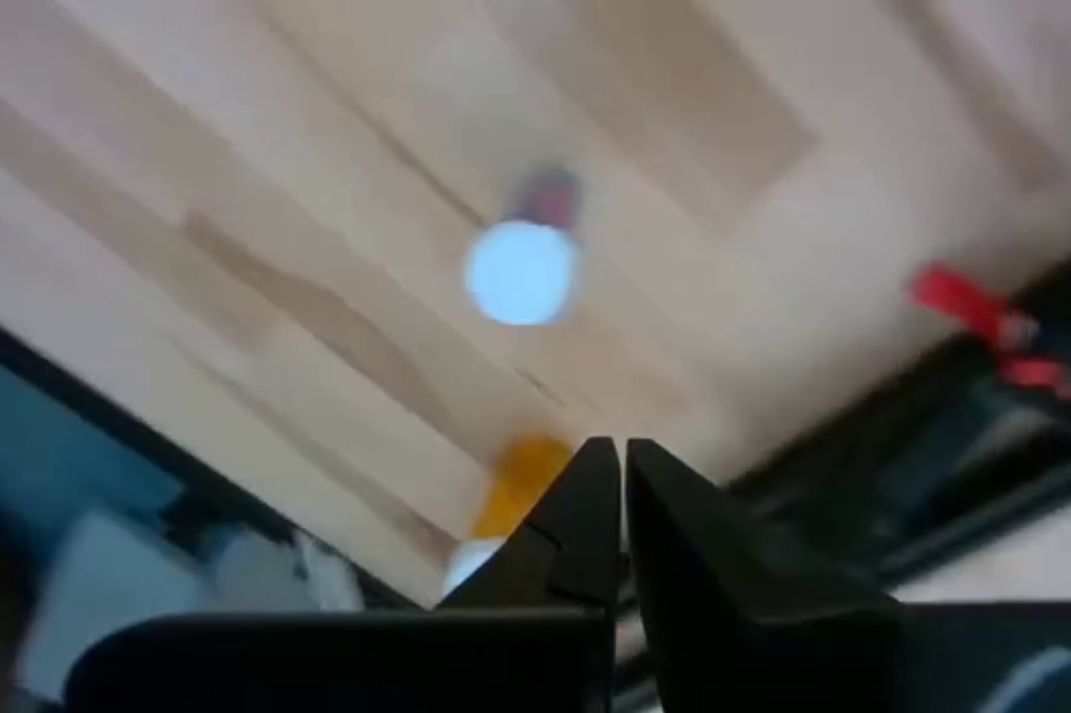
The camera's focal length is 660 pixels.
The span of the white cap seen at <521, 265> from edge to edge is 2.7 cm.
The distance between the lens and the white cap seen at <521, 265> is 16.4 cm.
